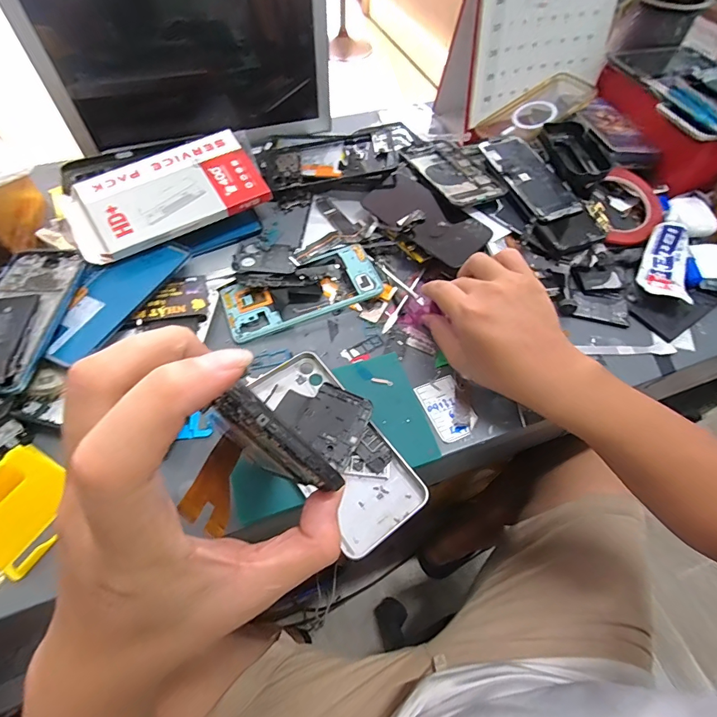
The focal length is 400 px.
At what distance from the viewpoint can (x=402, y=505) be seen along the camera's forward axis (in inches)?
12.03

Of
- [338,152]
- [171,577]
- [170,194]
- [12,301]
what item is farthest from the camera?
[338,152]

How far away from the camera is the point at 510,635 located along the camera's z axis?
0.477 metres

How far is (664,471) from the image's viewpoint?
31.7 centimetres

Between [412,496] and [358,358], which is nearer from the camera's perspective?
[412,496]

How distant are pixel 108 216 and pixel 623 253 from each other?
550mm

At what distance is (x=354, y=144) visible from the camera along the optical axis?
506mm

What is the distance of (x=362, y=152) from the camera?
1.645ft

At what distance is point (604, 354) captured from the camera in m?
0.403

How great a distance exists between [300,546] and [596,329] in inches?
15.03

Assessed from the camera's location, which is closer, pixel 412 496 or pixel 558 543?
pixel 412 496

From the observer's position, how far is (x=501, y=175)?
474mm

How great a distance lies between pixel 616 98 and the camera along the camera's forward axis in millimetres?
565

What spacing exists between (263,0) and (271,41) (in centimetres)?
6.2

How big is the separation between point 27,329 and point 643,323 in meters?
0.587

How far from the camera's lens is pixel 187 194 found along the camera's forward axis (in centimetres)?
42.6

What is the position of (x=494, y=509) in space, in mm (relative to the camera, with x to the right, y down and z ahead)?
(240, 267, 711)

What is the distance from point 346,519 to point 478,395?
0.541 feet

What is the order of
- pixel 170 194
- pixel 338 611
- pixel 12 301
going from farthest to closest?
pixel 338 611, pixel 170 194, pixel 12 301

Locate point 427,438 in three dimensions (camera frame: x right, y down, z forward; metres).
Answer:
(0.058, 0.066, 0.336)

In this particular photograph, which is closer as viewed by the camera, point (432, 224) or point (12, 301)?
point (12, 301)

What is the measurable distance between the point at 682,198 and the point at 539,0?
0.980 ft

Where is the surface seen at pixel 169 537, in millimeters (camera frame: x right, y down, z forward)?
(-64, 60, 136)
